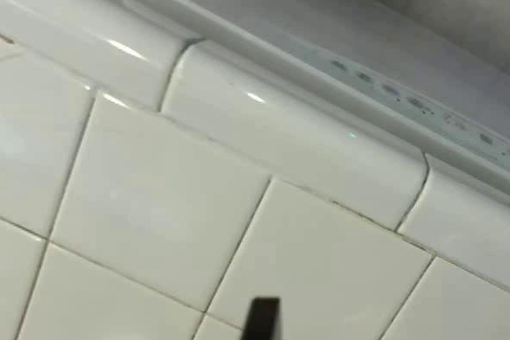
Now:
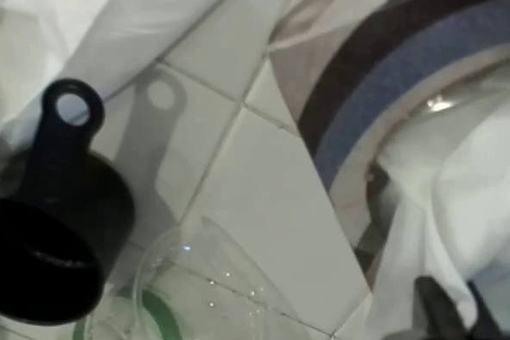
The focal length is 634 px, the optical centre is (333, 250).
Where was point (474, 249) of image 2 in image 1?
out of view
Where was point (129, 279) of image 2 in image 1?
out of view
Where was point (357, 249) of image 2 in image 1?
out of view
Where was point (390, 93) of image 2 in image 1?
out of view
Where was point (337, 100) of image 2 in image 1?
out of view
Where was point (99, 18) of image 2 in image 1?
out of view
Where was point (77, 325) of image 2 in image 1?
out of view
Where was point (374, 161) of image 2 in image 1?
out of view
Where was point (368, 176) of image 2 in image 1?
out of view
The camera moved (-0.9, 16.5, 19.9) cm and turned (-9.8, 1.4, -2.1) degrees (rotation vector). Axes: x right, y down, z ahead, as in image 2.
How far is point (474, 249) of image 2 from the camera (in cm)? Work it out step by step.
Match in image 1: out of view, so can't triangulate
Depth ≈ 16.0 cm
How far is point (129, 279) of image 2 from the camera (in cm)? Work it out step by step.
Match in image 1: out of view, so can't triangulate
Depth ≈ 37.7 cm
